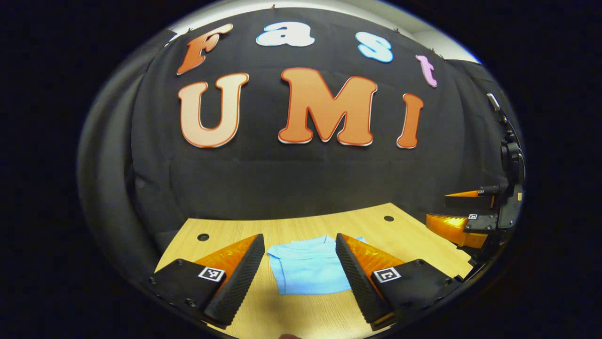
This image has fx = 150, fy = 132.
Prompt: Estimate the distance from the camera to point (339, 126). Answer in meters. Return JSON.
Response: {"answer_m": 0.500}

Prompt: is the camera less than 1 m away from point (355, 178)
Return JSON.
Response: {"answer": true}

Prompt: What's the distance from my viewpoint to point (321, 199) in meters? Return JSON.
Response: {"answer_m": 0.631}

